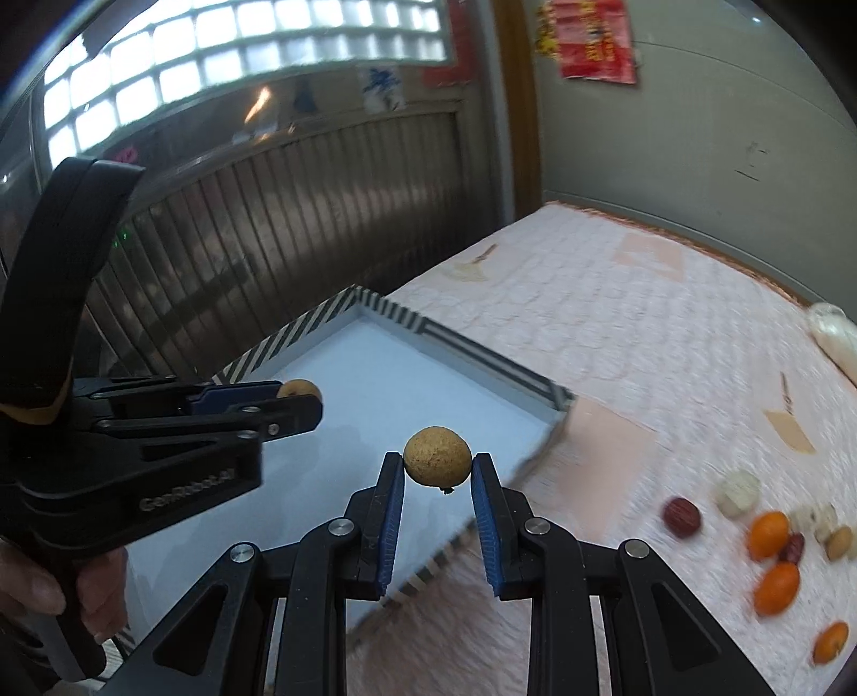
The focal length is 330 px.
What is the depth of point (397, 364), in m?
0.26
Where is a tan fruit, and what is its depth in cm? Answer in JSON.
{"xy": [438, 460], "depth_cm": 11.0}
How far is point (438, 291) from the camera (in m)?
0.34
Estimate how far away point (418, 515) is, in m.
0.17
